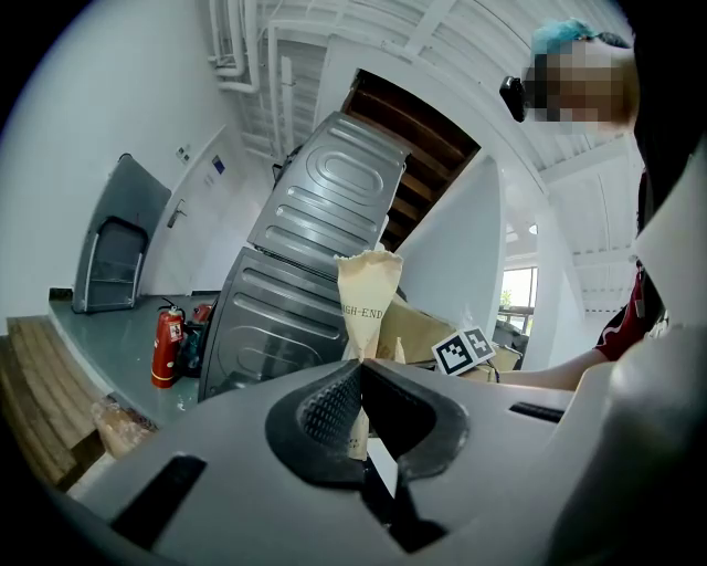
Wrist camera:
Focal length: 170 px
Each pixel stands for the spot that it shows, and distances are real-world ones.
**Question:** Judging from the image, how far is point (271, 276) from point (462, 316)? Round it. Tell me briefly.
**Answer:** About 31 in.

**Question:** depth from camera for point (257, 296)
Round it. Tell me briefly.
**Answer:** Maybe 21 in.

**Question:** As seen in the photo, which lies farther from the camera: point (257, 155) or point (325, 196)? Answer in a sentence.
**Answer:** Point (257, 155) is more distant.

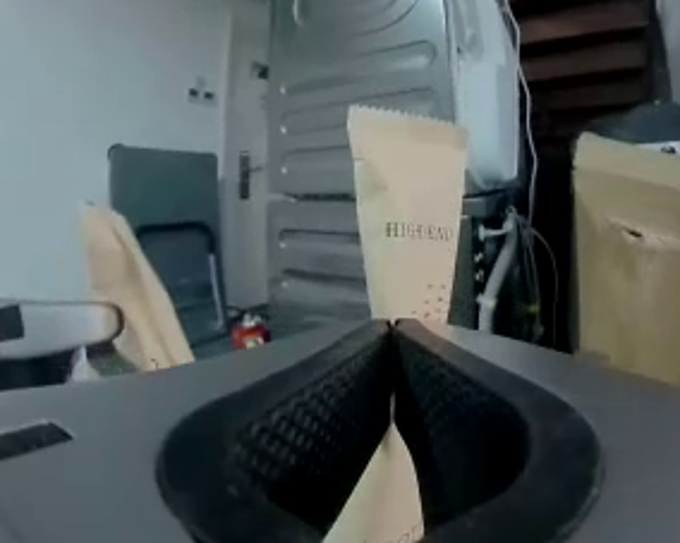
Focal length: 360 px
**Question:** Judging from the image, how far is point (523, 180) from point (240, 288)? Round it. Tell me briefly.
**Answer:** About 82 in.

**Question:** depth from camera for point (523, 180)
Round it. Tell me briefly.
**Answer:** Maybe 30 in.

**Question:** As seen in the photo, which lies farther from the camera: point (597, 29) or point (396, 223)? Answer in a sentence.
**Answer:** Point (597, 29) is more distant.

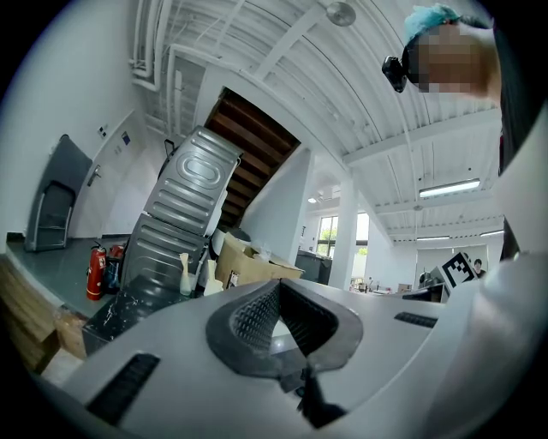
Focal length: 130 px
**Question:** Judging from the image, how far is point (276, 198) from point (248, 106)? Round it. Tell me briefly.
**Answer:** About 53 in.

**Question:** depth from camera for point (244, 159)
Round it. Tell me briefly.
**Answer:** Maybe 72 in.

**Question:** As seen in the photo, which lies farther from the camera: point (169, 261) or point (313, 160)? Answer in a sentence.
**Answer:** Point (313, 160) is more distant.

